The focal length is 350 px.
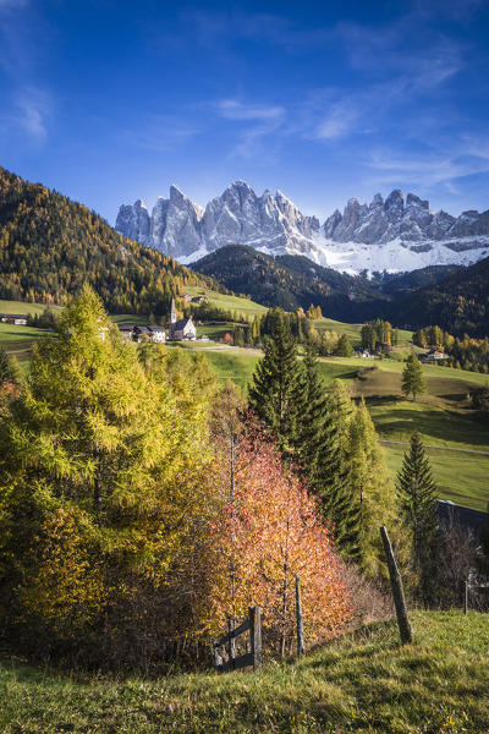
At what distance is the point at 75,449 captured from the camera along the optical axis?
12.9 meters

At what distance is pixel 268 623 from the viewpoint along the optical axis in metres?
14.4

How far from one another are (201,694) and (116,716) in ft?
4.99

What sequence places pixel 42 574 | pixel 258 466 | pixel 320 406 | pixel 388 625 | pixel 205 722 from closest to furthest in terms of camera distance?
pixel 205 722 < pixel 388 625 < pixel 42 574 < pixel 258 466 < pixel 320 406

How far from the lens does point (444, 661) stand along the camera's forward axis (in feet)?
20.8

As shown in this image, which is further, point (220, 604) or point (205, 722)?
point (220, 604)

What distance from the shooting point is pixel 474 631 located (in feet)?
29.5

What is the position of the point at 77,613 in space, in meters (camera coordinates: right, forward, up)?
(-5.80, 12.05, -8.56)

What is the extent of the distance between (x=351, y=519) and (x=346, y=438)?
8.21 m

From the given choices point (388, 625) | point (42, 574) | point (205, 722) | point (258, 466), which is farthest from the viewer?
point (258, 466)

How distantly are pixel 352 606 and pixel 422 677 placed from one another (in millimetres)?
16289

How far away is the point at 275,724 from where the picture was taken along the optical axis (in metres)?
5.21

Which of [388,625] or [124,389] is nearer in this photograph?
[388,625]

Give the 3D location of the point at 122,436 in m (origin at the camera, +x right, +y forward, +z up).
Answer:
(-4.61, 13.16, -2.62)

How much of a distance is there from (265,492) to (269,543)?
3.01m

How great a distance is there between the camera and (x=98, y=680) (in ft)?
31.0

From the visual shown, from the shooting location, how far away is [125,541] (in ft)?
40.8

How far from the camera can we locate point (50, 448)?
11.8 meters

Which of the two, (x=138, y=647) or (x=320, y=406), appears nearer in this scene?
(x=138, y=647)

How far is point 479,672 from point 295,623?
37.9ft

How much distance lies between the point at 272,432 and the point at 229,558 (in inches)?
587

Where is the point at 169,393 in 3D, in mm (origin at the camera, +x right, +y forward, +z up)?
(-3902, 18000, -1364)

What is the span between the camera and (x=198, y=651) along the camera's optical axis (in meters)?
14.6
